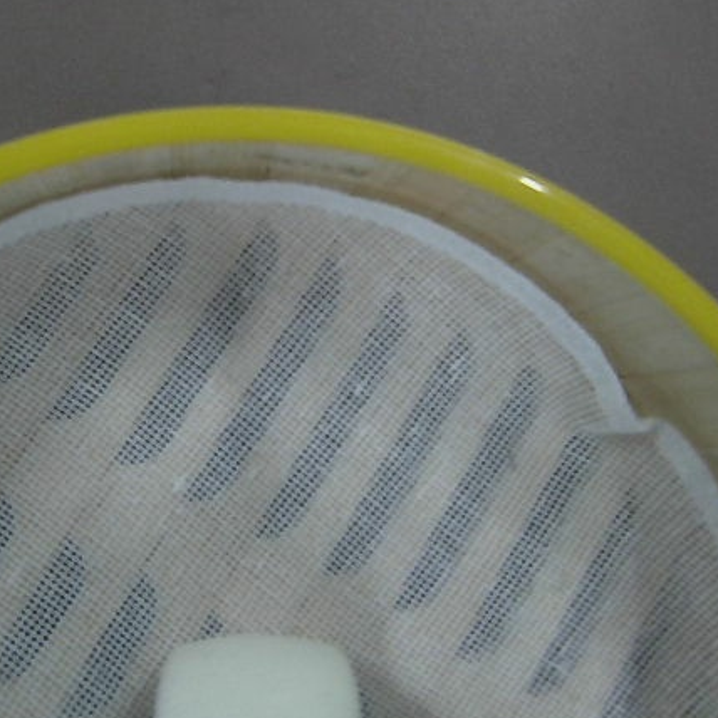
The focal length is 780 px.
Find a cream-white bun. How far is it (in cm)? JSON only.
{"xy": [257, 700], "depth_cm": 12.6}
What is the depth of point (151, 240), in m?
0.156
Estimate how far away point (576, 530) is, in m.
0.165
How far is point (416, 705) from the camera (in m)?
0.157
